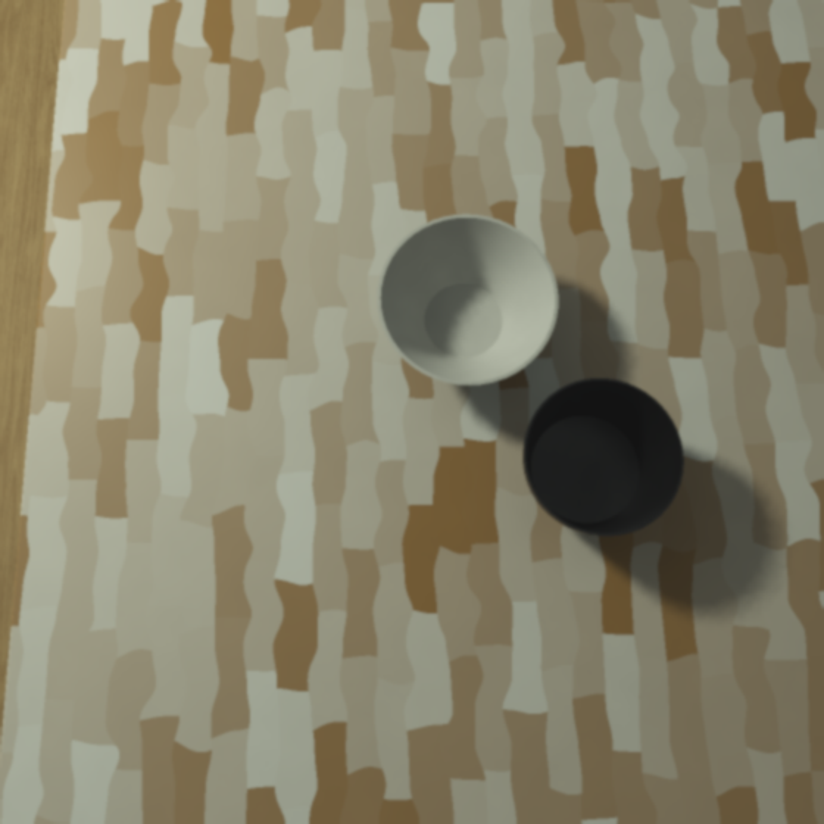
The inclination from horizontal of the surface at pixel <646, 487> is 75 deg.
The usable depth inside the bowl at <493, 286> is 5.7 centimeters.
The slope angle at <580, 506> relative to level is 0 deg.
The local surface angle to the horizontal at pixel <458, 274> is 55 deg.
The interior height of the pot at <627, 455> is 7.0 centimeters.
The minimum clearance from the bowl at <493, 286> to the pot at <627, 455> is 3.4 centimeters.
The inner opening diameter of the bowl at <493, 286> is 14.9 centimeters.
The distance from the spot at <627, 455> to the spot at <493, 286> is 19.5 centimeters.
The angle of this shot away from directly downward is 13 deg.
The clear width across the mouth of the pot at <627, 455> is 12.3 centimeters.
